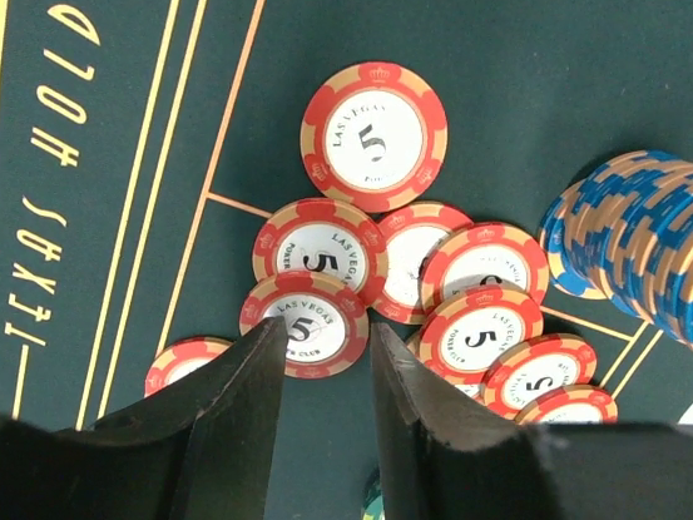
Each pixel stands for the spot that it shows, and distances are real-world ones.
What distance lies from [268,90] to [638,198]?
0.095 metres

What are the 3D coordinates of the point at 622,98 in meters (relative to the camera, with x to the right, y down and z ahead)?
(0.076, -0.045, 0.138)

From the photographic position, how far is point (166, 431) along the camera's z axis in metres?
0.067

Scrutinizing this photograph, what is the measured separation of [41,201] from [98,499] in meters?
0.112

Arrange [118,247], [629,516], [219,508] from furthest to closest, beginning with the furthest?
[118,247] → [219,508] → [629,516]

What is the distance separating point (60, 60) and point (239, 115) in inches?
1.79

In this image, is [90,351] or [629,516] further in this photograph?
[90,351]

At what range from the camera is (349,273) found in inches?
5.72

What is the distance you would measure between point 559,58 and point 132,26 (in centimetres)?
11.0

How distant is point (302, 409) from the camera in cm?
17.0

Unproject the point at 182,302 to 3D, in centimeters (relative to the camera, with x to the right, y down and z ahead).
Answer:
(-5.1, 1.3, 15.1)

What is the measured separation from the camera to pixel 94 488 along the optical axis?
4.8 centimetres

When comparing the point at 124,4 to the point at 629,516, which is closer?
the point at 629,516

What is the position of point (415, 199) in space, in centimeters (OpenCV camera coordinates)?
(2.0, -1.7, 14.4)

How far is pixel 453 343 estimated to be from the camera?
0.498 ft

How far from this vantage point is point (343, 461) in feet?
0.596

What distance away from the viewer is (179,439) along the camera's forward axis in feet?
0.211

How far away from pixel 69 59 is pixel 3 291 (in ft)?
0.235

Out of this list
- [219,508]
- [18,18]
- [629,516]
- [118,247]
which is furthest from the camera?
[118,247]

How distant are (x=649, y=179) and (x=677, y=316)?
1.37 inches

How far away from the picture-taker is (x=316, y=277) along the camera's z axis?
14.2 centimetres

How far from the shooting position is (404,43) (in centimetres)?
12.7

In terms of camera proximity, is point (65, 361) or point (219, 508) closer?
point (219, 508)
